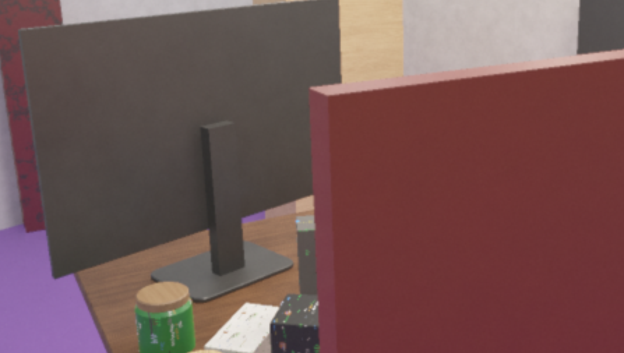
Would you say the jar at pixel <165, 321> is behind the point at <271, 159>, depth-wise, from the camera's view?
(A) No (B) Yes
(A)

If I'm looking through this camera, how far away is the point at <162, 236>?
(A) 97 cm (B) 137 cm
(B)

depth check: the point at <253, 226> beyond the point at <236, 211>?
(A) Yes (B) No
(A)

If you stretched a string from the jar at pixel <165, 321> straight to the monitor at pixel <176, 133>, how long would it be?
(A) 34 cm (B) 57 cm
(A)

Find the distance between the monitor at pixel <176, 133> and the camera.
(A) 249 cm (B) 135 cm
(B)

please estimate depth for the point at <63, 271>
(A) 127 cm (B) 56 cm (C) 84 cm (D) 37 cm
(A)

Guess how far the point at <221, 321> is from the lens.
(A) 130 cm (B) 214 cm (C) 48 cm (D) 79 cm
(A)

Work out how far the point at <164, 275> is from the camera's viewpoint.
(A) 267 cm (B) 146 cm
(B)

